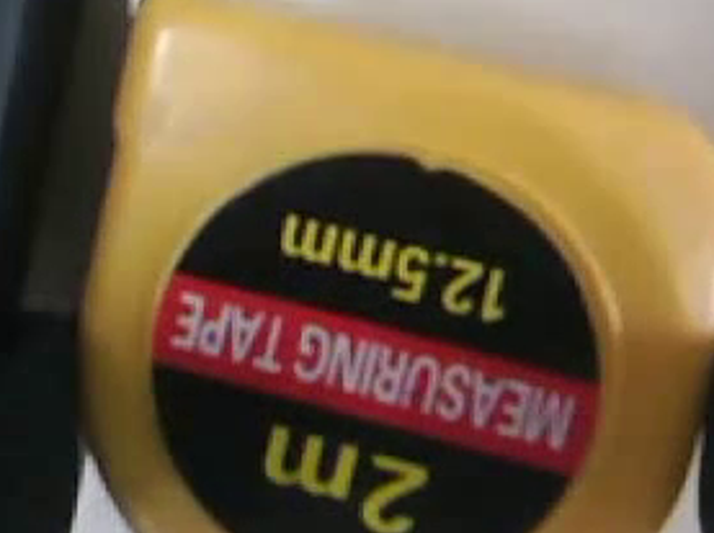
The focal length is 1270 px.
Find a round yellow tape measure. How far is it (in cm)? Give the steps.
Location: (405, 302)
Edges: (90, 270), (696, 427)
Size in the image = sqrt((696 - 90)^2 + (427 - 270)^2) = 626 px
Real size: about 5.5 cm
Distance from the camera = focal length * real size / size in the image = 1270 * 5.5 / 626 = 11.2 cm
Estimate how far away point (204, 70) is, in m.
0.110
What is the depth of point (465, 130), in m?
0.108
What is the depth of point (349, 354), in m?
0.108
